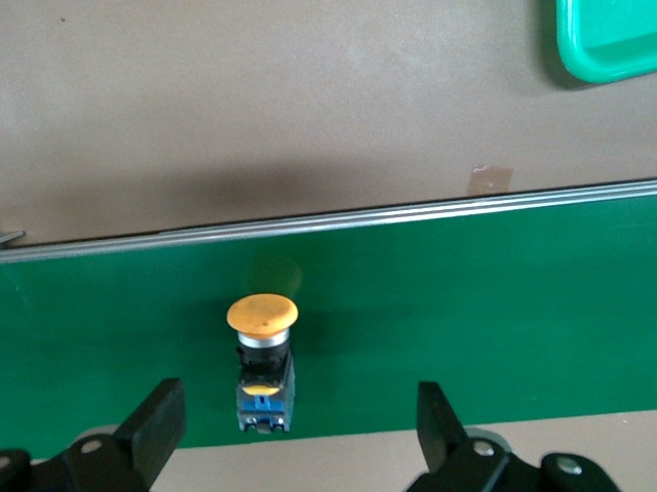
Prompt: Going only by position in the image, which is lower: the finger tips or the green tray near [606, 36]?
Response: The finger tips.

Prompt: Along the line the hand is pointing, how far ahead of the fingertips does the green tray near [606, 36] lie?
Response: 10.9 centimetres.

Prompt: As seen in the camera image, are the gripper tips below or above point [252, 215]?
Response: Below.

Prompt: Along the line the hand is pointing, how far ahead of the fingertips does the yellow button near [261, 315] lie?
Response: 6.0 centimetres.

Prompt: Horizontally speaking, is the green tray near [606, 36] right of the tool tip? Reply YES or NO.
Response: YES.

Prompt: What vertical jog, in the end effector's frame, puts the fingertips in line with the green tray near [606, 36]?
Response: Up by 18.4 centimetres.

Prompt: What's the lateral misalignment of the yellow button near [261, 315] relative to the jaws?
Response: Left by 2.8 centimetres.

